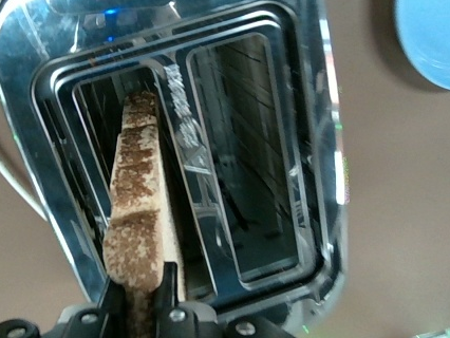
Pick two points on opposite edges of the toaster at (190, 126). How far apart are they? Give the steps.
Physical span ≈ 15.0 cm
Edge pixels: (21, 153), (338, 104)
Span in the image = √((338 - 21)² + (153 - 104)²) = 321 px
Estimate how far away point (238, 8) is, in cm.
17.2
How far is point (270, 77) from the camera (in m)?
0.19
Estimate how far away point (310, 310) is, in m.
0.24
